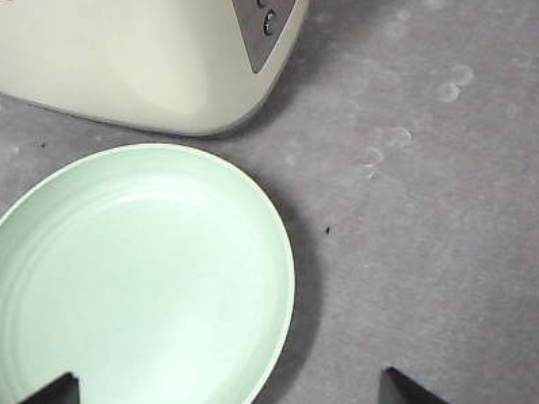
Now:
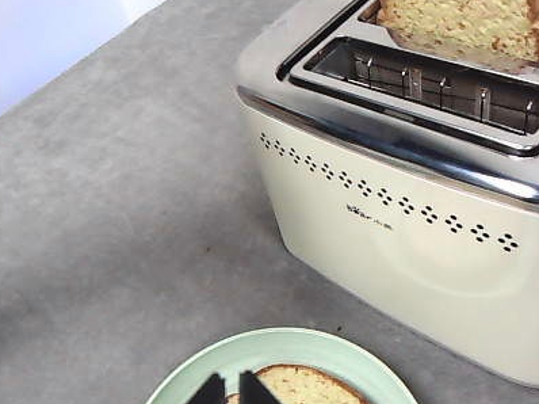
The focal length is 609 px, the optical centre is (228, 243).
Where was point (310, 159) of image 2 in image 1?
out of view
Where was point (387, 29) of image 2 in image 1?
out of view
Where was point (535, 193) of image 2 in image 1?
out of view
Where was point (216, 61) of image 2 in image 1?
out of view
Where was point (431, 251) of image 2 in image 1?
[52, 11]
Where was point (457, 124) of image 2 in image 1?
out of view
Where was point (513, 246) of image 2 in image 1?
out of view
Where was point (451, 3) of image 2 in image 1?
out of view
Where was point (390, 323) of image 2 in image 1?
[90, 125]
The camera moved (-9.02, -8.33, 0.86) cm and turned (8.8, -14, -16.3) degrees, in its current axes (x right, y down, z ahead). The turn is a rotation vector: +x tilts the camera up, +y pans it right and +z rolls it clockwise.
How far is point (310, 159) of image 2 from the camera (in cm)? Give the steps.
In image 1: out of view, so can't triangulate
Estimated depth ≈ 35.8 cm
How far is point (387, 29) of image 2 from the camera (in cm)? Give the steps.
In image 1: out of view, so can't triangulate
Estimated depth ≈ 35.6 cm
